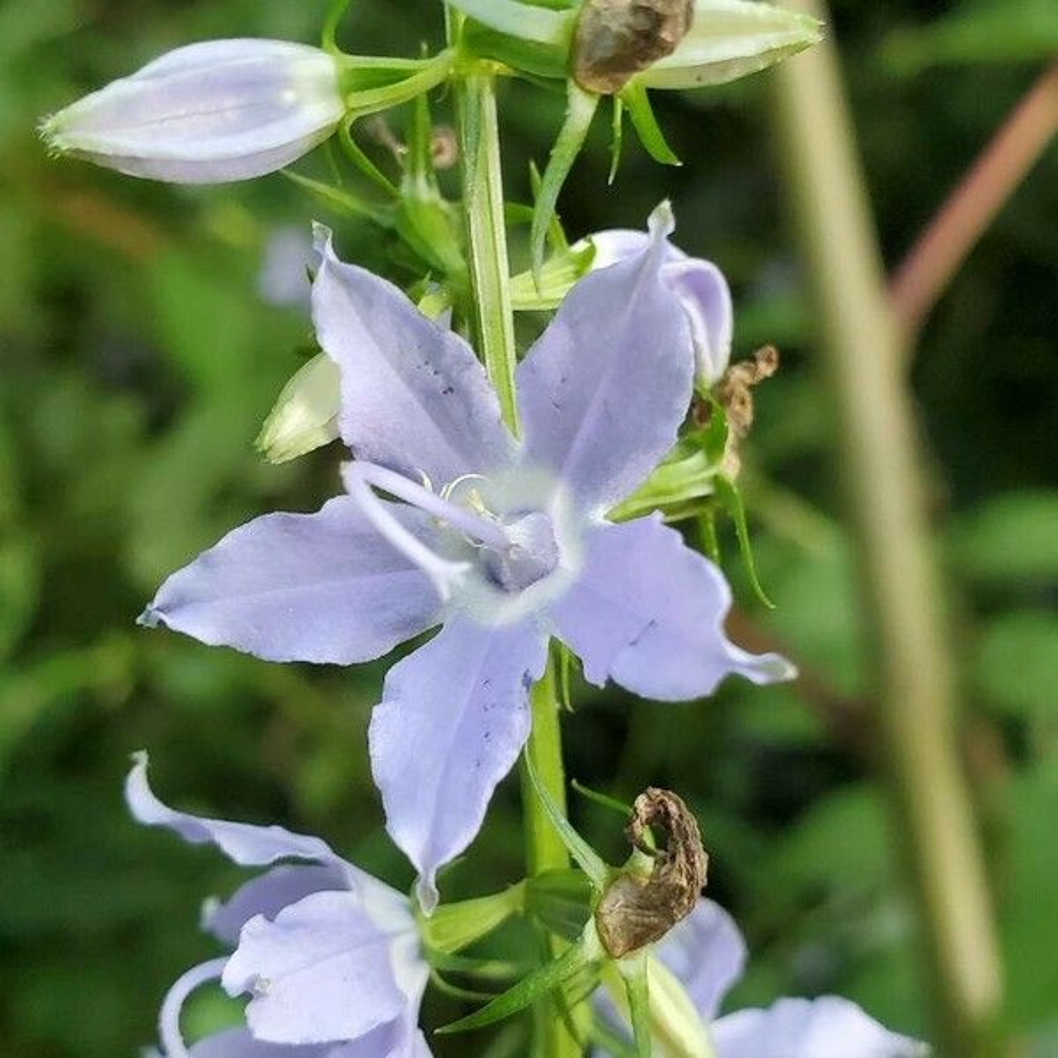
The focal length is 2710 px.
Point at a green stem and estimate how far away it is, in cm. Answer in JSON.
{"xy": [505, 387], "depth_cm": 13.6}
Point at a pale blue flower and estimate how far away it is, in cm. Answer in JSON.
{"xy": [482, 536], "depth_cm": 13.3}
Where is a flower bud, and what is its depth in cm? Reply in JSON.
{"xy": [207, 113], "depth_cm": 13.2}
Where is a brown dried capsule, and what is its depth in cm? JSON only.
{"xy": [665, 882], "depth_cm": 13.1}
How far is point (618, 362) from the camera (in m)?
0.130
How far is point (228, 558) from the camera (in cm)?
13.0
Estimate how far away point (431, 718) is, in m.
0.130
